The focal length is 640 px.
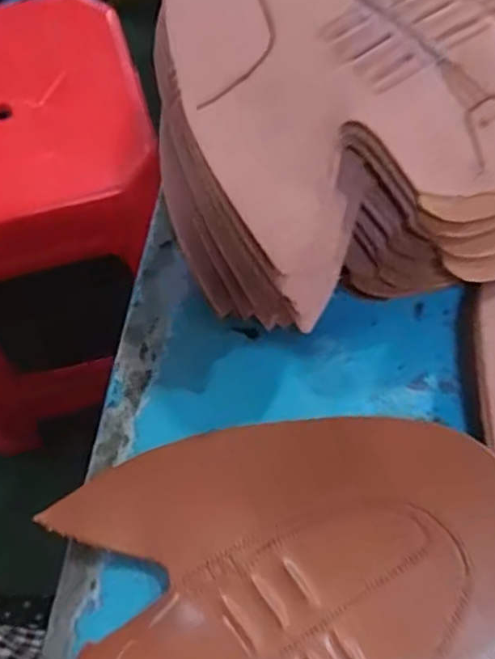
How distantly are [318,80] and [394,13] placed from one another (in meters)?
0.044

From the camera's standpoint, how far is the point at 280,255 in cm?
23.5

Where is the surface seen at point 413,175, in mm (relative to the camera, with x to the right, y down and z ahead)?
(59, -53, 242)

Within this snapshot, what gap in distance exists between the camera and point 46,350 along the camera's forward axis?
0.779 meters

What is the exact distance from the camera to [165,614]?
22.3 centimetres

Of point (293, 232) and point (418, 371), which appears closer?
point (293, 232)

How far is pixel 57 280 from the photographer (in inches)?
28.53

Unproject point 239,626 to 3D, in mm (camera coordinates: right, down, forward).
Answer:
(-3, 109, 222)

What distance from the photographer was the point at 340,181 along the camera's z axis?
0.825ft

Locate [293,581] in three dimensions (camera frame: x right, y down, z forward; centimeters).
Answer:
(1.7, 9.5, 23.1)

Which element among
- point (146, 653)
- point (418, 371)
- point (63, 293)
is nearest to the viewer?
point (146, 653)

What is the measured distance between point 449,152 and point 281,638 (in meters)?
0.187

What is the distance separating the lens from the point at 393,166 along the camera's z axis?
0.246 meters

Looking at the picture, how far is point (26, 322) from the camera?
73.9cm

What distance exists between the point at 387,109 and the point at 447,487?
0.464ft

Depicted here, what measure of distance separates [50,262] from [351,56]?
513 millimetres

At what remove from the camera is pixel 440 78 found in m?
0.259

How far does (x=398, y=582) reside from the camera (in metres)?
0.227

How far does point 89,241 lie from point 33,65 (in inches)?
7.60

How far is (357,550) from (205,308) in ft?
0.401

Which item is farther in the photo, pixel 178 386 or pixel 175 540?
pixel 178 386

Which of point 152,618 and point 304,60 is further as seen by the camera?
point 304,60

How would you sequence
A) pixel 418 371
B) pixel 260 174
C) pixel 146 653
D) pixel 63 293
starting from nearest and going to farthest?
pixel 146 653
pixel 260 174
pixel 418 371
pixel 63 293
